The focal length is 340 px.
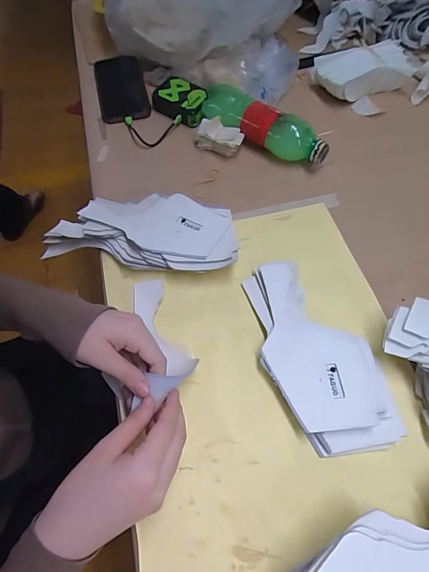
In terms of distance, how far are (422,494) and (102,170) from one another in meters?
0.553

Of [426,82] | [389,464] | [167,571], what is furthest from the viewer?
[426,82]

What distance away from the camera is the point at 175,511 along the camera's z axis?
1.029 ft

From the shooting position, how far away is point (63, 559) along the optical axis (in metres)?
0.241

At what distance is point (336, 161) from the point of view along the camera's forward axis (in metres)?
0.542

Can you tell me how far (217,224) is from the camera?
0.431m

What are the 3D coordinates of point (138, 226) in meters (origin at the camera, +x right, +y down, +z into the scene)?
(-0.095, -0.075, 0.429)

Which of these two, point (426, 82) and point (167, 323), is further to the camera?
point (426, 82)

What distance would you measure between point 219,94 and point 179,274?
11.25 inches

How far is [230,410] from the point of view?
13.91 inches

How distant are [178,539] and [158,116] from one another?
1.864 feet

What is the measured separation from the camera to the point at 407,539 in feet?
0.878

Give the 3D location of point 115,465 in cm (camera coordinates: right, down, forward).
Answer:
(-7.5, 13.6, 25.8)

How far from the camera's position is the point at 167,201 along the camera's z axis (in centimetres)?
43.9

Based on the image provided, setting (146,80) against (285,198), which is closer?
(285,198)

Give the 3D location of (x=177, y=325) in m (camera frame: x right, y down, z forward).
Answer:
(-0.044, 0.046, 0.395)

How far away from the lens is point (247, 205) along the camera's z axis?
479mm

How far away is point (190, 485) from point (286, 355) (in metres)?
0.158

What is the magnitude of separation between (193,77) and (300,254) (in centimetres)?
36.0

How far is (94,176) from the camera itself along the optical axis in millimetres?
512

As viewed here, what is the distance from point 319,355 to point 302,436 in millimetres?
83

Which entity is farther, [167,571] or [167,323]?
[167,323]

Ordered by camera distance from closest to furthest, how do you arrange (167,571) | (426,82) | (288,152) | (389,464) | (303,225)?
(167,571) < (389,464) < (303,225) < (288,152) < (426,82)
